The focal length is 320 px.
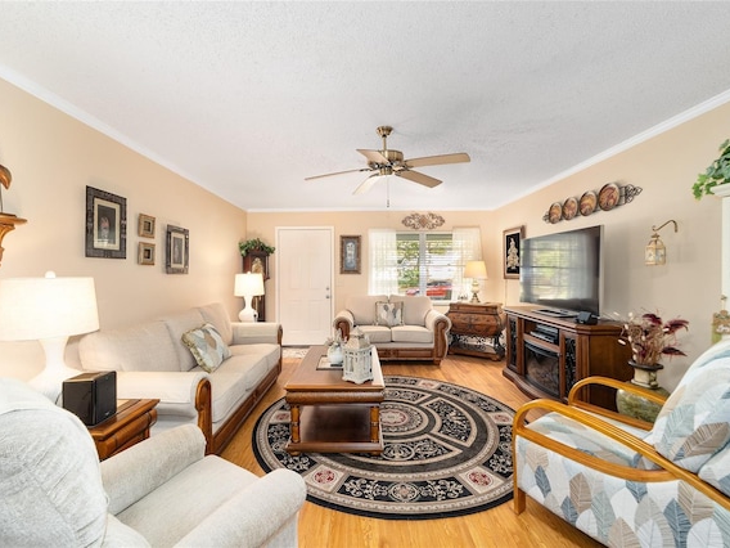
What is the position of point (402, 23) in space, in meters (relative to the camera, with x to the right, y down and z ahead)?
(0.17, -1.12, 1.45)

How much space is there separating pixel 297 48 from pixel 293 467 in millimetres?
2447

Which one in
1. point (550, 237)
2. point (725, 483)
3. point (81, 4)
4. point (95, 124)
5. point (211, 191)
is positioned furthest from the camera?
point (211, 191)

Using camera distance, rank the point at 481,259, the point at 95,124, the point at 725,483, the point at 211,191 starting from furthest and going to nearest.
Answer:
the point at 481,259 → the point at 211,191 → the point at 95,124 → the point at 725,483

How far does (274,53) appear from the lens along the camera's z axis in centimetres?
164

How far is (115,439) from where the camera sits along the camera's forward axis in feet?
4.90

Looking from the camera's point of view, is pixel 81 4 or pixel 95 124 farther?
pixel 95 124

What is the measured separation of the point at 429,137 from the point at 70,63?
2290 mm

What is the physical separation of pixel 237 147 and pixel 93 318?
5.86 feet

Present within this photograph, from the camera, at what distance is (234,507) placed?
38.1 inches

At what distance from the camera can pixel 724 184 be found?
1.74 metres

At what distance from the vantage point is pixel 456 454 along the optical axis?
2.29 m

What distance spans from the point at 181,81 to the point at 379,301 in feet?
12.2

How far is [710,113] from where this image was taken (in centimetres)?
218

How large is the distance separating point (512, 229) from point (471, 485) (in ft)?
12.5

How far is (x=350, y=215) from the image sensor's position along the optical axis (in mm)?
5597

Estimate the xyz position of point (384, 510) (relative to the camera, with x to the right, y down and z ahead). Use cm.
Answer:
(11, 129, 177)

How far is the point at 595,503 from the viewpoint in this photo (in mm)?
1407

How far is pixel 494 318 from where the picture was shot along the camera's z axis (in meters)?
4.60

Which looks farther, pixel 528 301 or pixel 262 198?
pixel 262 198

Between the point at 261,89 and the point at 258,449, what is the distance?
2429 millimetres

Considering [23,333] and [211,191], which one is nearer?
[23,333]

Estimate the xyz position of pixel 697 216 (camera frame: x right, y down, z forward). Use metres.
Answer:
(2.35, -0.41, 2.29)
